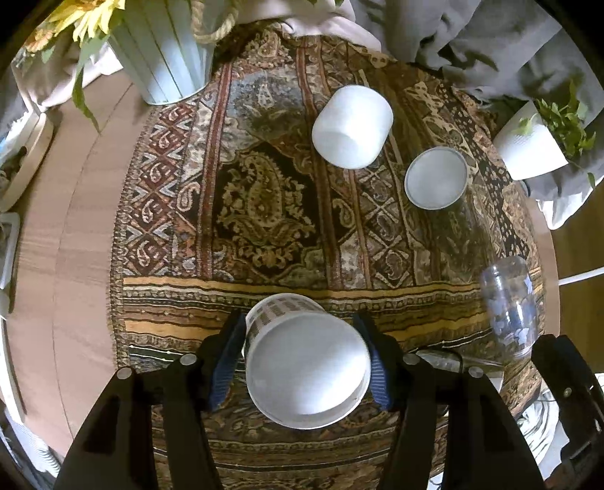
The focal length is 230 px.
* **point column 104, row 208 depth:** 0.163 m
* **closer one (point column 370, row 362, point column 165, row 345):** point column 370, row 362
* **sensor-to-point column 120, row 362 distance:** 0.137 m
* **point column 467, row 246/point column 450, row 93 closer to camera:** point column 467, row 246
* **point column 165, row 345 to point column 104, row 208 dist:** 0.144 m
* **point column 248, row 234 depth estimate:** 0.183 m
